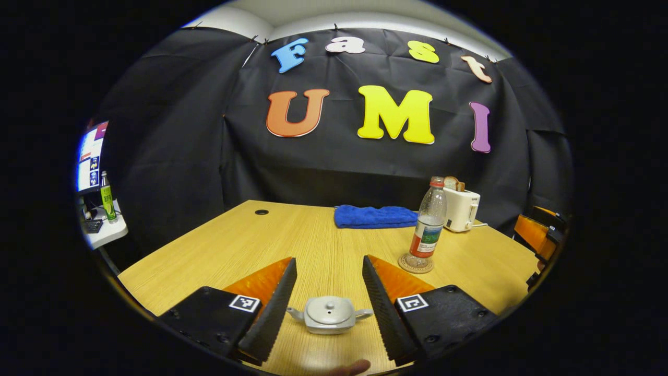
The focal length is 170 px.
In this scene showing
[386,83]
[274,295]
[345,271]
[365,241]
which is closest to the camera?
[274,295]

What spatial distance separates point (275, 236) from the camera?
16.94 inches

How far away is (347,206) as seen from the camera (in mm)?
650

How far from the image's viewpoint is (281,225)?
0.501 metres

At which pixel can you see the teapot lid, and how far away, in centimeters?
(329, 308), 14.3 centimeters

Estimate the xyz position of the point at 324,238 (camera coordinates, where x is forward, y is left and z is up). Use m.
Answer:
(0.445, 0.020, -0.148)

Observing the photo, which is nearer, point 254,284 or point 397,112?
point 254,284

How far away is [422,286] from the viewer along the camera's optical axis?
81 millimetres

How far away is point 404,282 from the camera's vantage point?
3.58 inches

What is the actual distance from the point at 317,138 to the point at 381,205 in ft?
1.417

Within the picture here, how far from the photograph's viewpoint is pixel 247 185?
758 mm

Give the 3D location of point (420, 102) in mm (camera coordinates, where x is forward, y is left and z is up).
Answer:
(580, -404, 458)

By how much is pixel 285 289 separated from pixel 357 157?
2.090 ft

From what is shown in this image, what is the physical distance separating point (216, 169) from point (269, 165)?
0.307m

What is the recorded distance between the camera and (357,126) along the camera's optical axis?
2.150ft

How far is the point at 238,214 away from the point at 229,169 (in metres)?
0.350

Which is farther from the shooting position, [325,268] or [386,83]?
[386,83]

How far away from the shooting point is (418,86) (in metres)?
0.564
